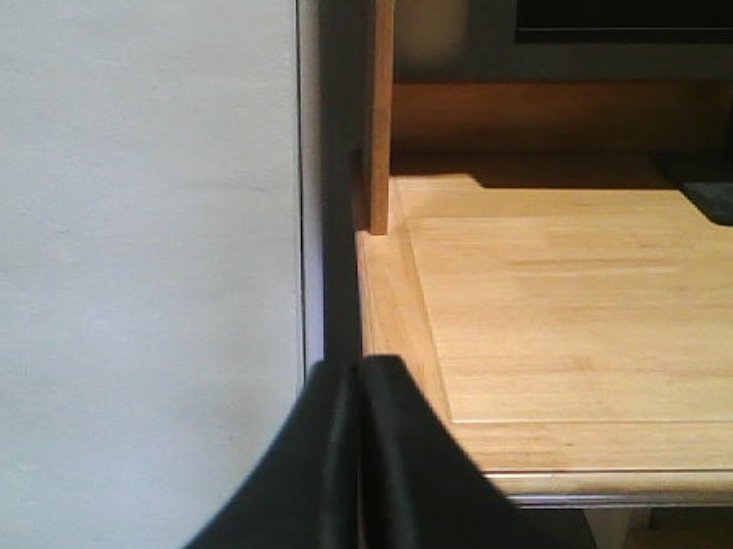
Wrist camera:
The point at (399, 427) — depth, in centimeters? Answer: Roughly 9.6 centimeters.
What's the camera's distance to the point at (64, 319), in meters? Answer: Roughly 0.730 meters.
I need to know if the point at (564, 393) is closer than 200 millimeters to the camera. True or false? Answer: False.
